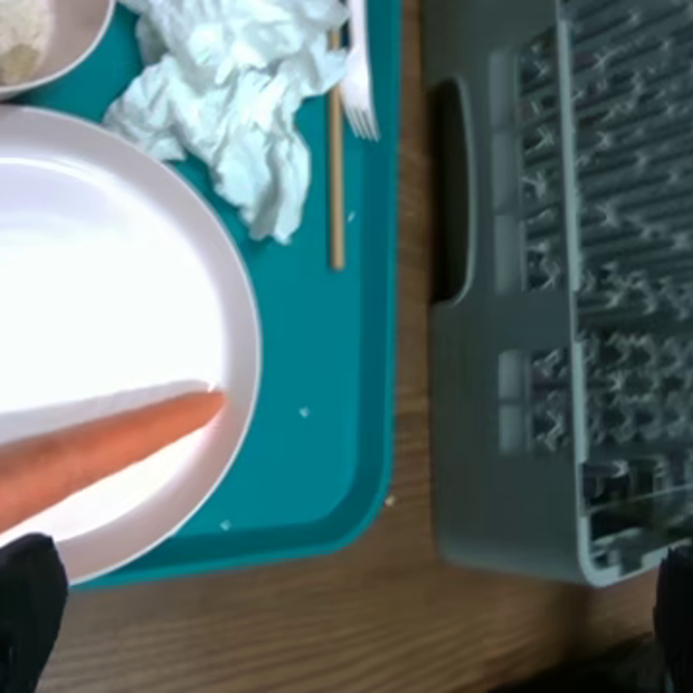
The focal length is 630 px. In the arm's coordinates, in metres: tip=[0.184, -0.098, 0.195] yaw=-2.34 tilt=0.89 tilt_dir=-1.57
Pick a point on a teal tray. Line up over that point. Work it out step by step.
Teal tray: pixel (293, 503)
Spot straight below the gripper: (39, 479)
Error right in the picture: about 0.134 m
Error up in the picture: about -0.022 m
Picture right, in the arm's axes = (cos(yaw), sin(yaw)) = (cos(-2.34), sin(-2.34)) = (-0.696, -0.718)
Picture up, in the arm's axes = (-sin(yaw), cos(yaw)) = (0.718, -0.696)
Move = error right * picture right + error up * picture up = 0.134 * (-0.696, -0.718) + (-0.022) * (0.718, -0.696) = (-0.109, -0.081) m
Goal = tip + move = (0.184, -0.098) + (-0.109, -0.081) = (0.075, -0.179) m
Length of the move = sqrt((-0.109)^2 + (-0.081)^2) = 0.136 m
Lined up before the move (within 0.02 m)? 0.136 >= 0.02, so no
